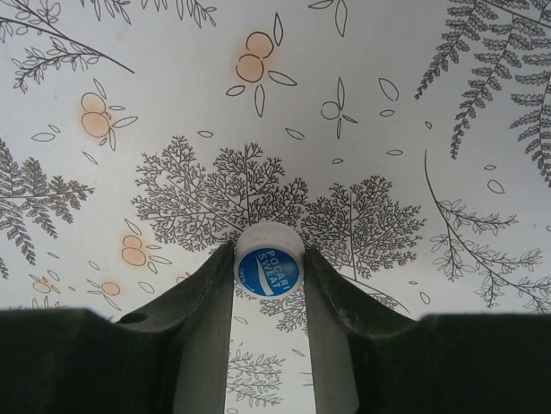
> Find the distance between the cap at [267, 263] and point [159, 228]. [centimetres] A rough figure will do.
5 centimetres
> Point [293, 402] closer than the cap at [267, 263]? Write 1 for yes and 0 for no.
0
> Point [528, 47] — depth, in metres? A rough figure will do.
0.11 metres
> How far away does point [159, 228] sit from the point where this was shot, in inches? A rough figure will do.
6 inches
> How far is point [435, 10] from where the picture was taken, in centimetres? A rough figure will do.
11 centimetres
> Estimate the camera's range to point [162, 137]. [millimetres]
132 millimetres
